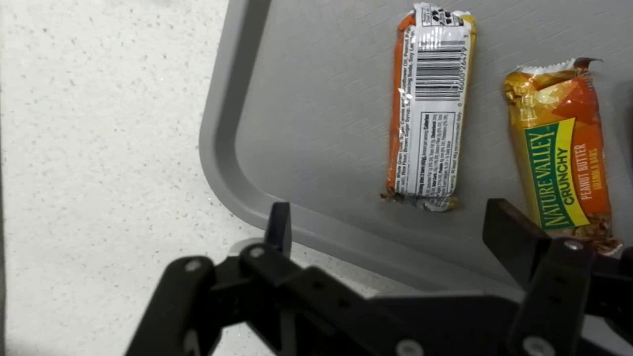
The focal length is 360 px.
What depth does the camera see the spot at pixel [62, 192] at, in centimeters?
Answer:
approx. 29.0 cm
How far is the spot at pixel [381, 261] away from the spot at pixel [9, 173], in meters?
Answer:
approx. 0.303 m
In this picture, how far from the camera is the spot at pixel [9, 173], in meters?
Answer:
approx. 0.292 m
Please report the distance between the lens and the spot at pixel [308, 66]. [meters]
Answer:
approx. 0.233 m
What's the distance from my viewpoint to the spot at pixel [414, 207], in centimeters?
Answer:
approx. 25.1 cm
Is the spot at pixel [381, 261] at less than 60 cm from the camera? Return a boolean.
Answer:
true
